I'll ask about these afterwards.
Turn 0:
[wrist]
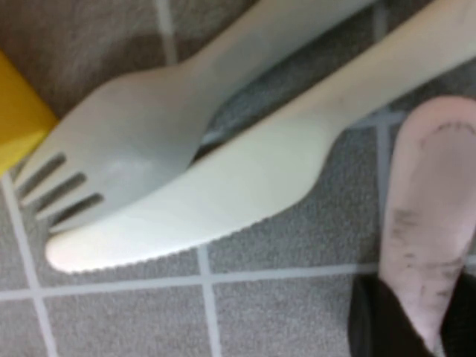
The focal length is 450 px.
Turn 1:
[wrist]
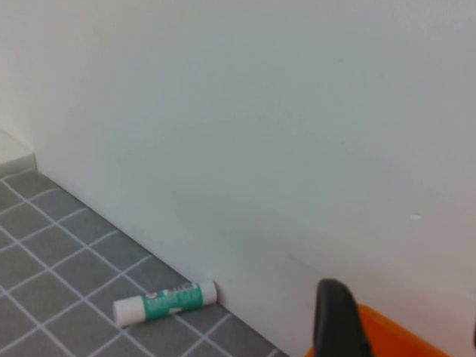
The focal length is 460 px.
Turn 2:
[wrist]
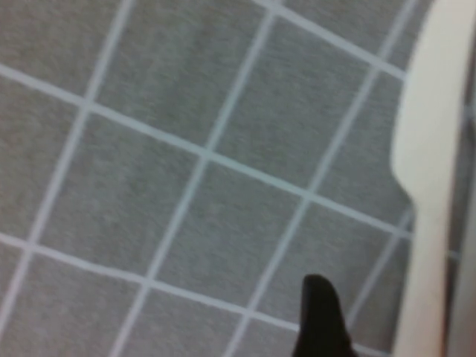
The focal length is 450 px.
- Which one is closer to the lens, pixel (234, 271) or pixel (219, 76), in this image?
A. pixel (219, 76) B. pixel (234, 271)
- A
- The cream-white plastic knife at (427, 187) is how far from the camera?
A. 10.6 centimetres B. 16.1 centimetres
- B
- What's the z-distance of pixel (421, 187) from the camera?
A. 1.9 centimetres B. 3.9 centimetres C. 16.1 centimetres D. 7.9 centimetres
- C
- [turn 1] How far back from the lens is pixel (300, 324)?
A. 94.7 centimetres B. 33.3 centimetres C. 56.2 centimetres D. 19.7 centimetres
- B
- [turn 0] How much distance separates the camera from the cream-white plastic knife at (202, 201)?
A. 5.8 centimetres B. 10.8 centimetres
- B
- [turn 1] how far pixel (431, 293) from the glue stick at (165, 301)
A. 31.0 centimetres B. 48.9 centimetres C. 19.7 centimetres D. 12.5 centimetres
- C
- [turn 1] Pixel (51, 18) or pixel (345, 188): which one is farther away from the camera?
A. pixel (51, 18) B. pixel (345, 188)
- A
